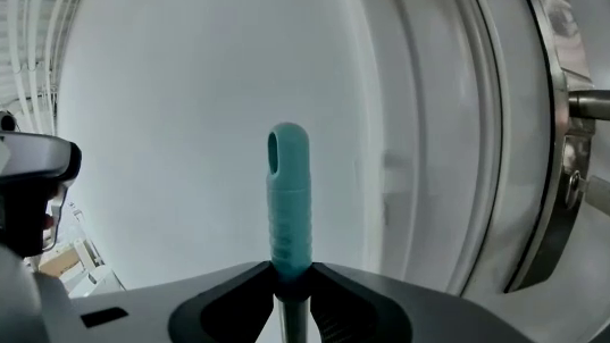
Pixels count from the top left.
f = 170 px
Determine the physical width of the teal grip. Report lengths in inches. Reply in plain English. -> The teal grip is approximately 0.9 in in width.
